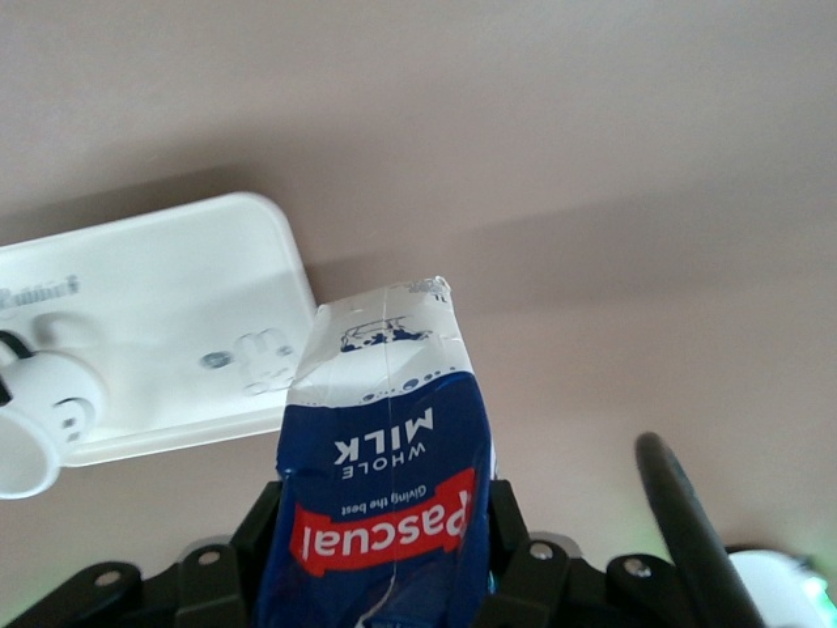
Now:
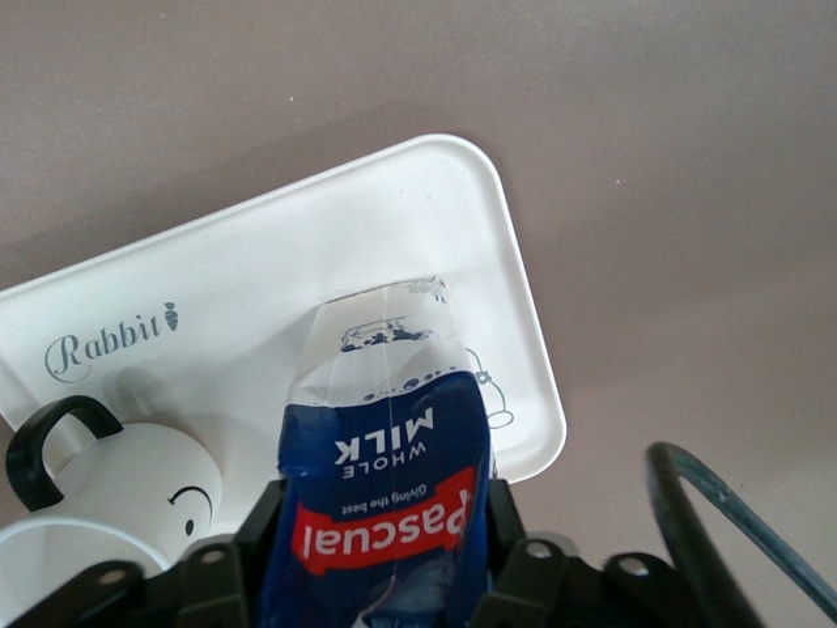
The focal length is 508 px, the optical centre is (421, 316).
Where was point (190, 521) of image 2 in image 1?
[72, 418]
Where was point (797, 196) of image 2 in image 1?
[497, 259]
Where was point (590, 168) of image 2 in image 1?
[353, 224]
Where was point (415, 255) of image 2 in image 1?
[235, 266]
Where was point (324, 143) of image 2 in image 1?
[175, 188]
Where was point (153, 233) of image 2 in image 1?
[63, 231]
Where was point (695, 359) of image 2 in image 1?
hidden
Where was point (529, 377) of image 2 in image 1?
hidden
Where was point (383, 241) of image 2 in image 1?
[214, 255]
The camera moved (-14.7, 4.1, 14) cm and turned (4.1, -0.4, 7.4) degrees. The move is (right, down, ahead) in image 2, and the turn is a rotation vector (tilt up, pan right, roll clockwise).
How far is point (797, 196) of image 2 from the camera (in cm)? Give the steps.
In image 1: (497, 259)
Lens distortion: small
With the camera's turn undone = (497, 259) rotated by (-4.1, 0.4, -7.4) degrees = (495, 286)
Disparity in x = 495 - 797 = -302 px
Pixels from centre = 495 - 421 = 74 px
Depth = (focal length · move right - pixels from centre · move ahead) / disparity = (508 · (-14.7) - 74 · 14) / (-302) = (-7467.6 - 1036) / (-302) = -8503.6 / (-302) = 28.2 cm
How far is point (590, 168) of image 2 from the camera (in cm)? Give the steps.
In image 1: (353, 224)
Lens distortion: small
With the camera's turn undone = (353, 224) rotated by (-4.1, 0.4, -7.4) degrees = (348, 270)
Disparity in x = 348 - 590 = -242 px
Pixels from centre = 348 - 421 = -73 px
Depth = (focal length · move right - pixels from centre · move ahead) / disparity = (508 · (-14.7) - (-73) · 14) / (-242) = (-7467.6 - (-1022)) / (-242) = -6445.6 / (-242) = 26.6 cm
